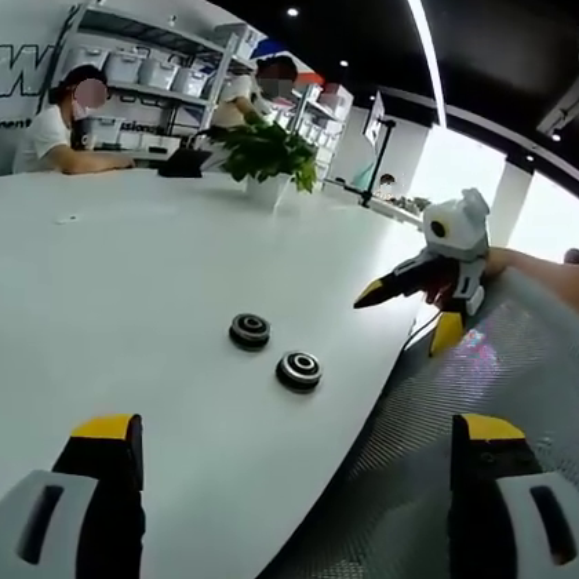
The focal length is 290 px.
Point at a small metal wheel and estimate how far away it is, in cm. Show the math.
Location: (297, 371)
Endpoints: (279, 361), (318, 381)
Size in the image = √((318 - 279)² + (381 - 361)²) = 44 px
Real size ≈ 4.1 cm
Distance = focal length × real size / size in the image = 290 × 4.1 / 44 = 27.0 cm
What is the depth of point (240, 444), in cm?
18.9
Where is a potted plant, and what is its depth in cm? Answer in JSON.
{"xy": [273, 157], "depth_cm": 86.1}
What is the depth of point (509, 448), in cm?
6.8
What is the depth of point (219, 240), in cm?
54.5
